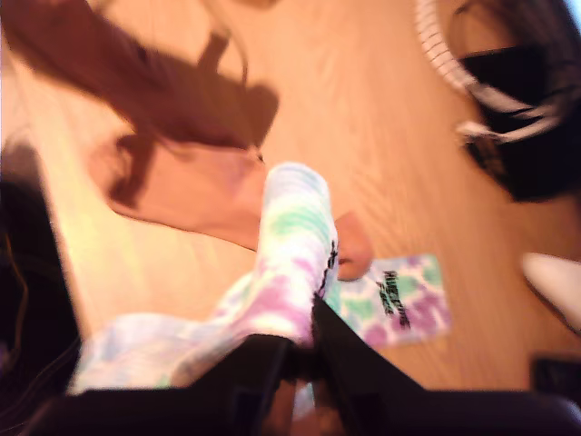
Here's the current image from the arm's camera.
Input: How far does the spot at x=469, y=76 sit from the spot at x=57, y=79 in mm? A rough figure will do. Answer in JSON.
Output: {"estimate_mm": 421}
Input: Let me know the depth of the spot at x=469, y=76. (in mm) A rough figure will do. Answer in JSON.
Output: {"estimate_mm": 471}
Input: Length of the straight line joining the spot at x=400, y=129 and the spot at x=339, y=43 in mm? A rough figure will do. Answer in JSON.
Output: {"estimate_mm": 114}
